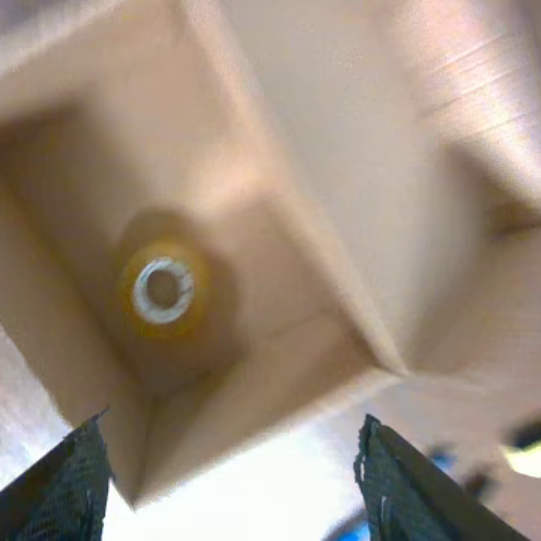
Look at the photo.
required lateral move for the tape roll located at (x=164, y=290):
left
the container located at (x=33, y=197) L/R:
left
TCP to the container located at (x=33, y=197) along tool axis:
0.203 m
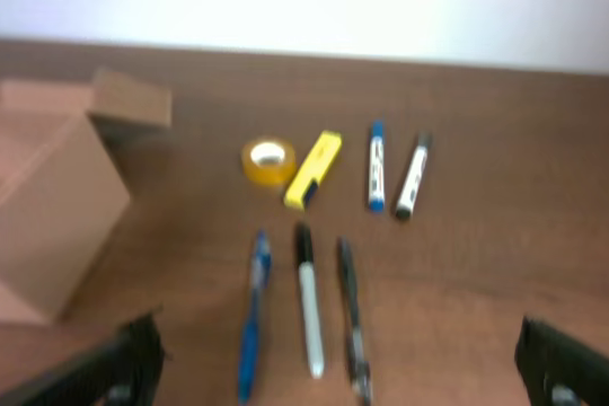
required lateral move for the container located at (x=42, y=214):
left
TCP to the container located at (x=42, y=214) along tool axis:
0.153 m
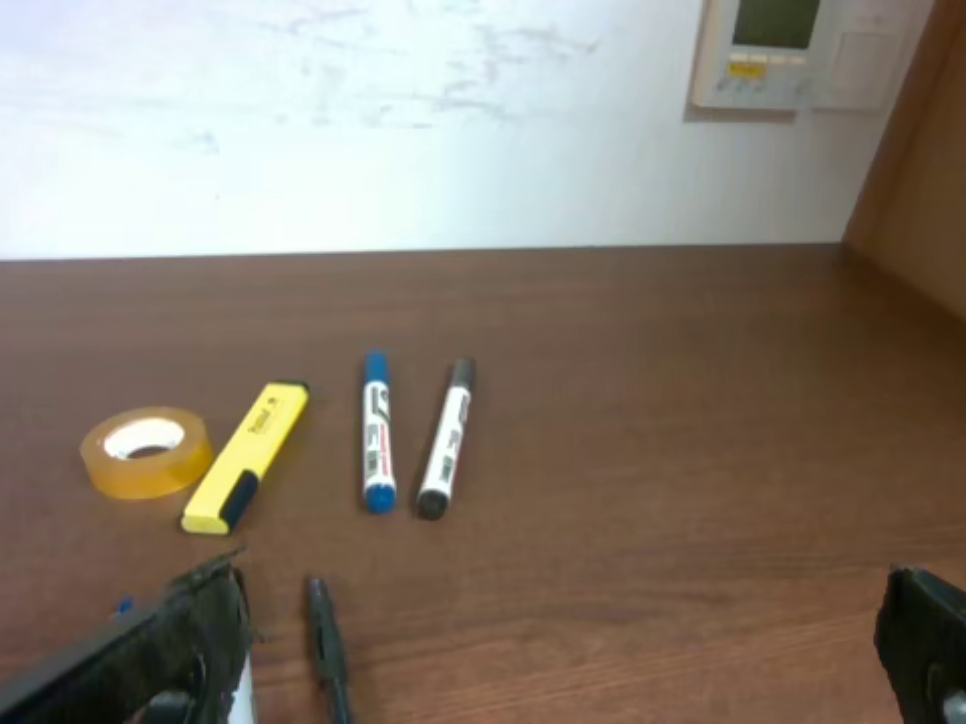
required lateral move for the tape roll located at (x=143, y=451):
left
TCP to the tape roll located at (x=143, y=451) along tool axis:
0.221 m
